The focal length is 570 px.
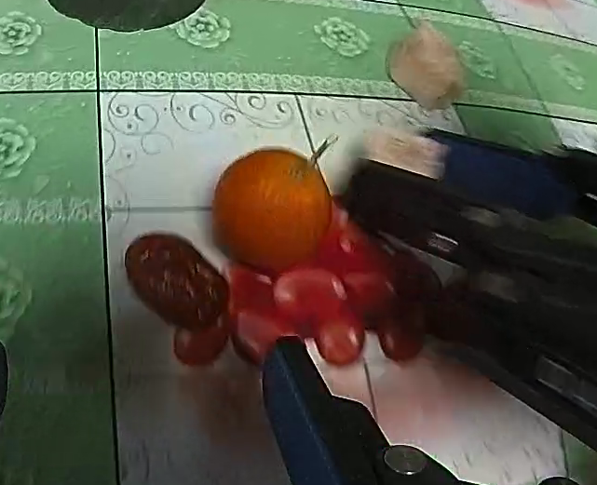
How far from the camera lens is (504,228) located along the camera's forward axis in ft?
0.411

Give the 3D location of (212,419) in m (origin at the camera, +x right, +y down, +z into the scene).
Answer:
(-0.020, 0.044, 0.137)

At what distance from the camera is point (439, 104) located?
0.214 metres

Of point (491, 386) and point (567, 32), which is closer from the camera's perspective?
point (491, 386)

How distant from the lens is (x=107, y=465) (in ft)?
0.403

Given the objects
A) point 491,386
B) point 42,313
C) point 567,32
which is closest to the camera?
point 42,313

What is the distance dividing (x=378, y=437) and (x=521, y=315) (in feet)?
0.124

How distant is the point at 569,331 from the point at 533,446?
0.079m

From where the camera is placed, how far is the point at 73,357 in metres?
0.132

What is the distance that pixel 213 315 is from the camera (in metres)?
0.146

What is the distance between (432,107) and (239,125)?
0.079 meters

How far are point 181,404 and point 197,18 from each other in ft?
0.463

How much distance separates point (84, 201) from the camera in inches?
6.01

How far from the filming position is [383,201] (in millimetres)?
157

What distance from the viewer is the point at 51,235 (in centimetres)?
14.5

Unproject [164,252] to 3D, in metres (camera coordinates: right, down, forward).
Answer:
(-0.033, 0.003, 0.139)

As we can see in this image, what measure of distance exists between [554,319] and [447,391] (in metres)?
0.064

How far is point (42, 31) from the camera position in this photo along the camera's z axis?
17.8cm

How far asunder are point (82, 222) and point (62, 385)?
0.047 metres

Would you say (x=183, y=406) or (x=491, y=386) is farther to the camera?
(x=491, y=386)

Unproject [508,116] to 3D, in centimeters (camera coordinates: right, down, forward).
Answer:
(9.3, -5.1, 23.2)

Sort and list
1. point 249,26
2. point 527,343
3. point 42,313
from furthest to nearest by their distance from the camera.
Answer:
point 249,26, point 42,313, point 527,343

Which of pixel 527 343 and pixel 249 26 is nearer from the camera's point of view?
pixel 527 343
